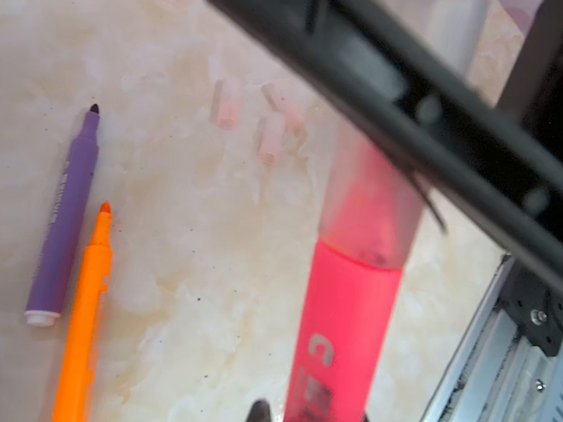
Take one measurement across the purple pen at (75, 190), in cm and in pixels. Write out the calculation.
Actual size ~ 12.1 cm
Endpoints: (39, 326), (98, 108)
Size in pixels = sqrt((98 - 39)**2 + (326 - 108)**2) = 226 px
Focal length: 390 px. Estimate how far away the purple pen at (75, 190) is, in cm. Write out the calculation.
Depth = focal length * actual size / size in pixels = 390 * 12.1 / 226 = 20.9 cm
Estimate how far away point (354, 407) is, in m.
0.064
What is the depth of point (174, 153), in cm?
26.3
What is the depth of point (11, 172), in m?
0.217
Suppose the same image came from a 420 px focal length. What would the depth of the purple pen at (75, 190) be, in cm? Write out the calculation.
Depth = focal length * actual size / size in pixels = 420 * 12.1 / 226 = 22.5 cm
